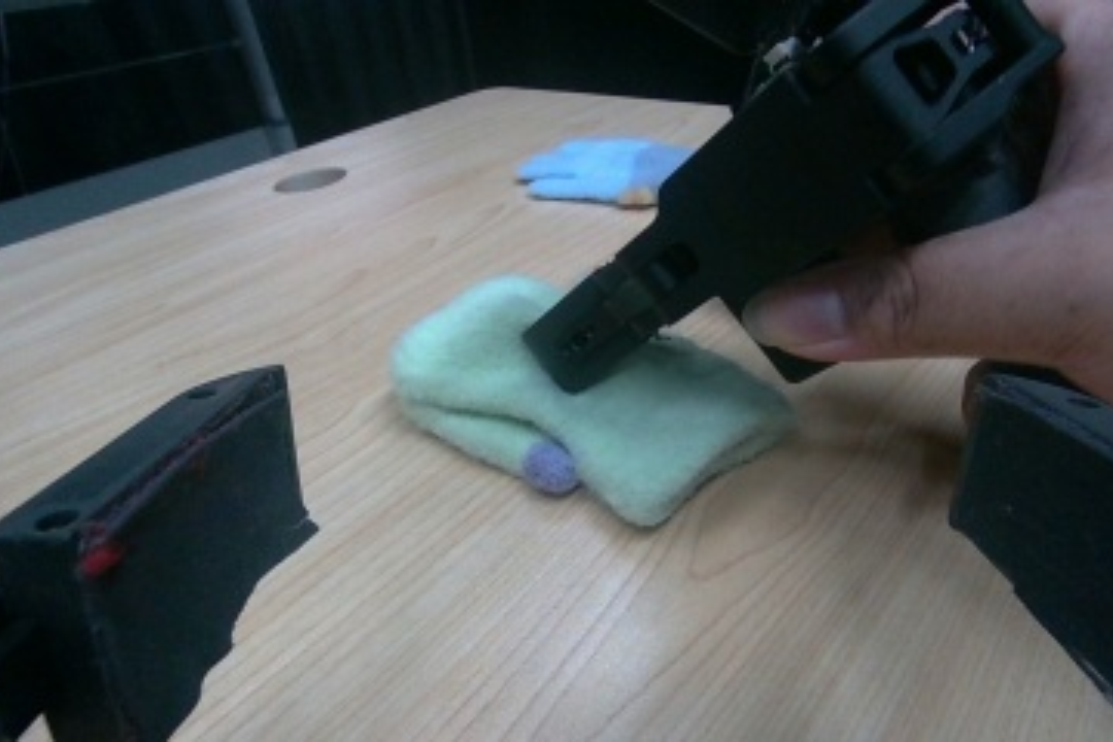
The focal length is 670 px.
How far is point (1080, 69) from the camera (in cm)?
13.0
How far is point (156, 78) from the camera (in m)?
1.243
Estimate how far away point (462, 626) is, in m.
0.154
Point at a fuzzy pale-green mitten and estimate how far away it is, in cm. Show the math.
Location: (588, 400)
Edges: (407, 332), (733, 464)
Size in pixels = √((733 - 407)² + (464 - 332)²) = 352 px
Physical size ≈ 10.9 cm
Depth = focal length × physical size / size in pixels = 670 × 10.9 / 352 = 20.7 cm
